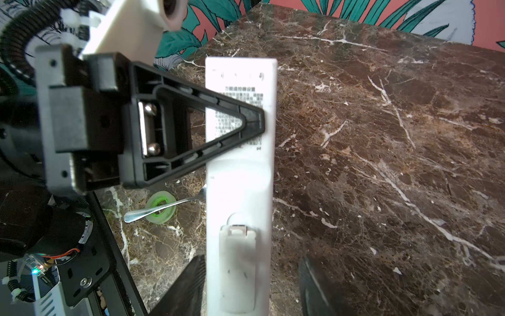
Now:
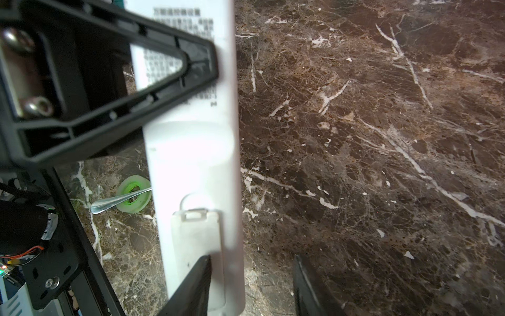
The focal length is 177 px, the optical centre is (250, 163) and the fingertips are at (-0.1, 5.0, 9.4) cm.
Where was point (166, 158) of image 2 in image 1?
[222, 184]
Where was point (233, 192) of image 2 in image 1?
[268, 214]
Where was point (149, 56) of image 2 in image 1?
[218, 115]
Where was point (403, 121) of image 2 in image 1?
[391, 156]
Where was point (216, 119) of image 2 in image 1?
[259, 159]
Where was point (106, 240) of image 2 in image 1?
[134, 246]
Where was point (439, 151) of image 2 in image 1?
[421, 183]
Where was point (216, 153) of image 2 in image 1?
[257, 183]
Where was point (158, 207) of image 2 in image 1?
[209, 222]
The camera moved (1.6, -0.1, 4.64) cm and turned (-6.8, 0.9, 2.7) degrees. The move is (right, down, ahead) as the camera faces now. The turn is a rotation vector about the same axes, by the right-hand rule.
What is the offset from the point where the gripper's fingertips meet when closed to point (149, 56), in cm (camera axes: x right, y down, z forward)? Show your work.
In image 1: (218, 115)
Lens distortion: small
Corrected for the turn = (218, 115) rotated by (6.8, -0.9, -2.7) degrees = (211, 93)
Disparity in x = 211 - 149 = 62 px
Pixels from centre = 211 - 250 = -39 px
Depth = (focal length × move right - pixels from centre × move ahead) / disparity = (177 × 1.6 - (-39) × 4.64) / 62 = (283.2 - (-180.96)) / 62 = 464.16 / 62 = 7.5 cm
Right of the camera ≈ -4.3 cm
Down from the camera ≈ -4.2 cm
Offset = (right, down, depth) - fingertips = (-4.3, -4.2, 7.5) - (-0.1, 5.0, 9.4) = (-4.2, -9.2, -1.9) cm
Between the fingers? no
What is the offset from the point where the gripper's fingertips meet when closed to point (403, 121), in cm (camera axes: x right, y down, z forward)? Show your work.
In image 1: (391, 156)
Lens distortion: small
Corrected for the turn = (391, 156) rotated by (6.8, -0.9, -2.7) degrees = (387, 128)
Disparity in x = 387 - 403 = -16 px
Pixels from centre = 387 - 250 = 137 px
Depth = (focal length × move right - pixels from centre × move ahead) / disparity = (177 × 1.6 - 137 × 4.64) / (-16) = (283.2 - 635.68) / (-16) = -352.48 / (-16) = 22.0 cm
Right of the camera ≈ 19.0 cm
Down from the camera ≈ -5.0 cm
Offset = (right, down, depth) - fingertips = (19.0, -5.0, 22.0) - (-0.1, 5.0, 9.4) = (19.1, -10.0, 12.6) cm
Between the fingers? no
